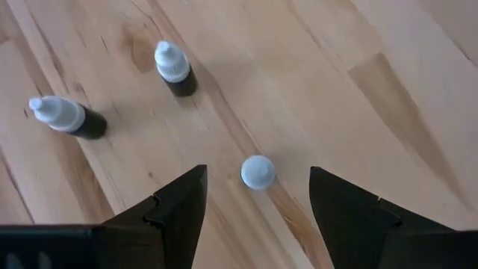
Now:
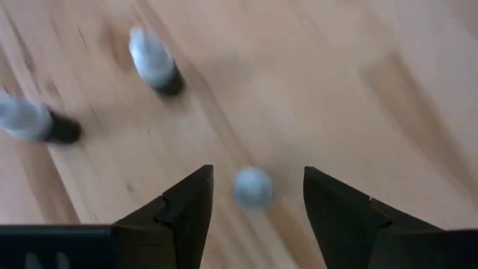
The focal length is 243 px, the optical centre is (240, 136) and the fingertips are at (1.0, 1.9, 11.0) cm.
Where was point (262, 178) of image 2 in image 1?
[267, 166]
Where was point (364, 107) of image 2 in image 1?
[355, 104]
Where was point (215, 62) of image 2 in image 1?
[222, 62]
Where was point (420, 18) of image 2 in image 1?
[403, 23]
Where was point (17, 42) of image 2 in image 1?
[45, 45]
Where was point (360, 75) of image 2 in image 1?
[351, 76]
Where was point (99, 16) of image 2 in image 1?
[119, 25]
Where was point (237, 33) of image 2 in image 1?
[241, 36]
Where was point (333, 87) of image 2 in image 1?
[327, 86]
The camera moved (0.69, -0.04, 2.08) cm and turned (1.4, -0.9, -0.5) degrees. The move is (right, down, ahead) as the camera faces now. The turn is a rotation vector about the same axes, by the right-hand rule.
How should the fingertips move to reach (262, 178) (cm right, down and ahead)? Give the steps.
Match in image 1: (267, 166)
Lens distortion: small, but the parallax is too slight for a reliable depth
Depth by eye ≈ 11.8 cm
Right of the camera = (x - centre x) · depth / focal length = (262 - 240) · 11.8 / 243 = 1.1 cm
Down from the camera = (y - centre y) · depth / focal length = (178 - 136) · 11.8 / 243 = 2.0 cm
From the fingertips = (right, down, depth) - fingertips = (1.1, 2.0, 11.8) - (1.0, 1.9, 11.0) = (0.1, 0.1, 0.8) cm
Would closing now pinch that exact spot? maybe
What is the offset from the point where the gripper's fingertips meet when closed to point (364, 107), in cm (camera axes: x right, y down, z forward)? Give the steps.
Match in image 1: (355, 104)
Lens distortion: small
Corrected for the turn = (355, 104) rotated by (-1.4, 0.9, 0.5) degrees = (360, 111)
Shift in x = 360 - 364 = -4 px, too small to triangulate
Depth by eye ≈ 14.7 cm
Right of the camera = (x - centre x) · depth / focal length = (364 - 240) · 14.7 / 243 = 7.5 cm
Down from the camera = (y - centre y) · depth / focal length = (107 - 136) · 14.7 / 243 = -1.8 cm
From the fingertips = (right, down, depth) - fingertips = (7.5, -1.8, 14.7) - (1.0, 1.9, 11.0) = (6.5, -3.7, 3.7) cm
Would closing now pinch that exact spot? no
